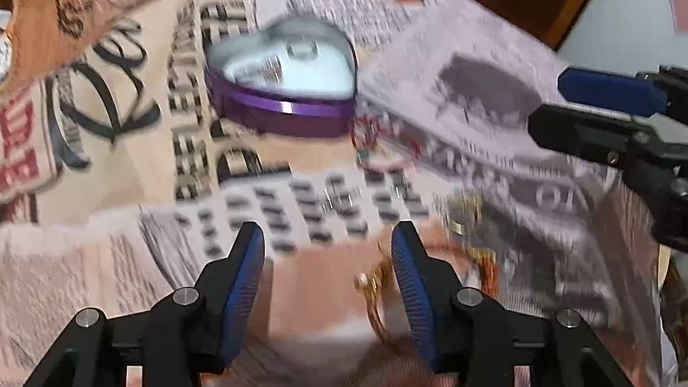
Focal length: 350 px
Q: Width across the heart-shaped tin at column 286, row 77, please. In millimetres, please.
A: 94 millimetres
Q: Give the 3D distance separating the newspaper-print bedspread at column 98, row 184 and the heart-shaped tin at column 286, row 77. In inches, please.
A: 5.6 inches
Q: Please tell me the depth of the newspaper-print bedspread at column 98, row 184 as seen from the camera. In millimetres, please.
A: 186 millimetres
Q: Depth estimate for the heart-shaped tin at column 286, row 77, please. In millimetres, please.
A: 214 millimetres
